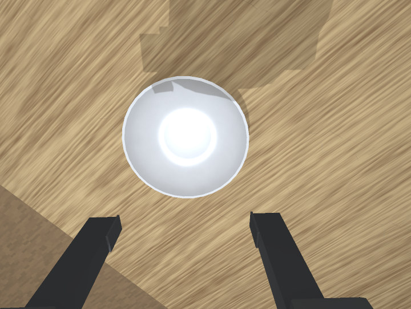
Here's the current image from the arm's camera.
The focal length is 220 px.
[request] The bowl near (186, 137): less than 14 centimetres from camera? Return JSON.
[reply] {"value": false}
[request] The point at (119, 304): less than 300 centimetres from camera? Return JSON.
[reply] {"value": true}
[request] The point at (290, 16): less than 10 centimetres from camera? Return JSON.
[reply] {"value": false}
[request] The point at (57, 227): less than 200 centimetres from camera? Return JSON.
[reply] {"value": true}
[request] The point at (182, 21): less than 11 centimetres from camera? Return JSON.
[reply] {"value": false}
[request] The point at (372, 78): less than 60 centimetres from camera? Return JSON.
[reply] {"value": true}
